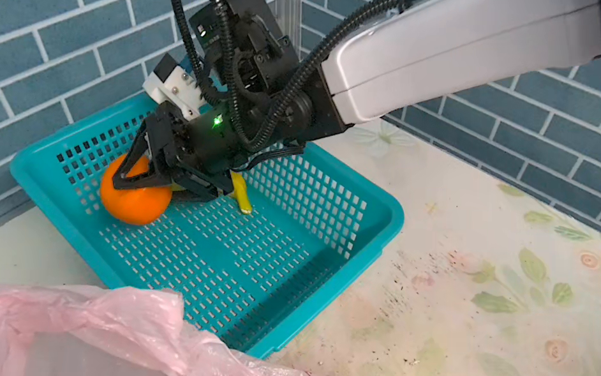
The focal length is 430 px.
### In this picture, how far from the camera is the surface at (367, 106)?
33.8 centimeters.

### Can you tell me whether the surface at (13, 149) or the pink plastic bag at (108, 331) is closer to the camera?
The pink plastic bag at (108, 331).

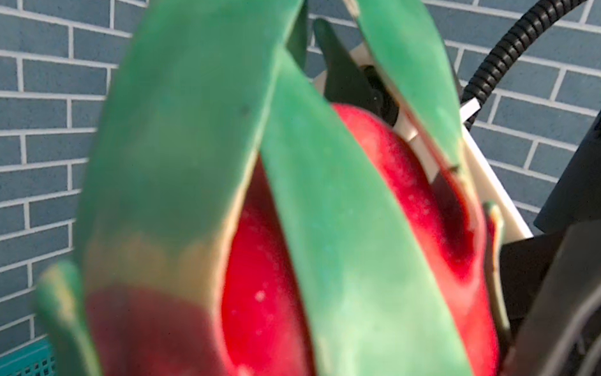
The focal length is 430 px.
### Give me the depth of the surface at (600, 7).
53.1 centimeters.

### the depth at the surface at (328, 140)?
6.2 centimeters.

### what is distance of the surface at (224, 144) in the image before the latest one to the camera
43.3 centimeters.

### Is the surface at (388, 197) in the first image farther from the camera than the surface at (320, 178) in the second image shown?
Yes.

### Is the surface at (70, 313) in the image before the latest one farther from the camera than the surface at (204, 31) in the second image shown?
Yes.

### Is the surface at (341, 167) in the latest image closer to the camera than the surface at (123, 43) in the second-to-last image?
Yes.

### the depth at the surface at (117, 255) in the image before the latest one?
51.3 centimeters.

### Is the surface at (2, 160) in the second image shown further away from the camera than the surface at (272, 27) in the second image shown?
Yes.

